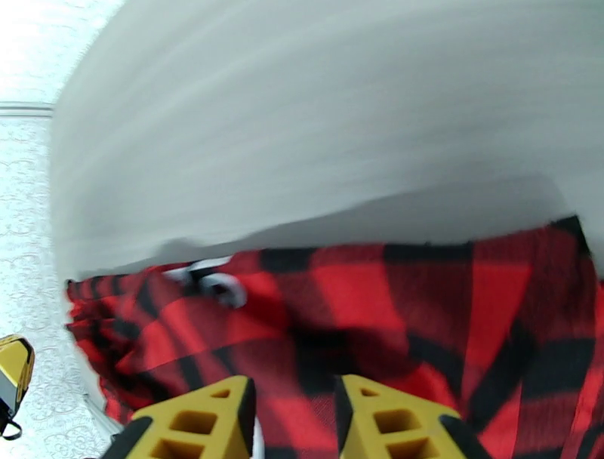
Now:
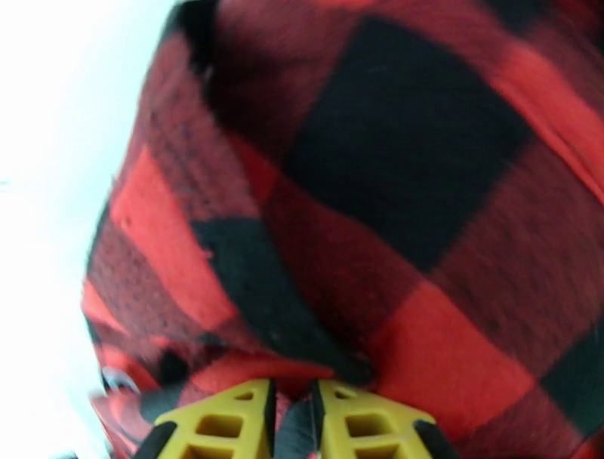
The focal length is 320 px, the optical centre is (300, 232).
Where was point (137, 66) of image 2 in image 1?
out of view
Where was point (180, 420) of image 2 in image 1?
on the gripper
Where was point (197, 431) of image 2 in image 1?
on the gripper
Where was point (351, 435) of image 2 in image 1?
on the gripper
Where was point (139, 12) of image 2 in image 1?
out of view
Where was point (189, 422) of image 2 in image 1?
on the gripper
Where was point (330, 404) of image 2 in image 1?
on the gripper
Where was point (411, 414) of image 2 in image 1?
on the gripper
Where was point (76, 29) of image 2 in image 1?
out of view
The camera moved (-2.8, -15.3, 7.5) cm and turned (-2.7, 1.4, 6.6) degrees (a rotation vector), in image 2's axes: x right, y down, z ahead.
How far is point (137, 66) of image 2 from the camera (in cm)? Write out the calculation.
Match in image 1: out of view, so can't triangulate
Depth by eye ~ 11.0 cm
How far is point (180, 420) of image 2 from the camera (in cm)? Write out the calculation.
Match in image 1: it moves with the camera, so can't triangulate
Depth by eye ~ 6.1 cm
